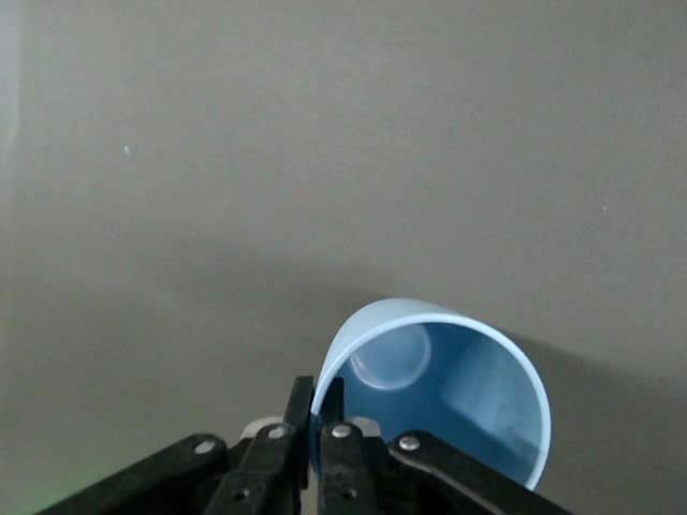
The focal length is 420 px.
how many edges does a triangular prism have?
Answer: A triangular prism has 9 edges.
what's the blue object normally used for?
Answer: It's normally used for holding drinks.
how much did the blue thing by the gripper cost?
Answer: Can't tell its price from the photo.
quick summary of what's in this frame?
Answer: A pale-blue cup, seen partly from its open end, at the black gripper fingers against a plain grey-brown surface.
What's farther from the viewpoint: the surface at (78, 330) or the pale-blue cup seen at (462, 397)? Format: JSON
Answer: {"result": "surface at (78, 330)"}
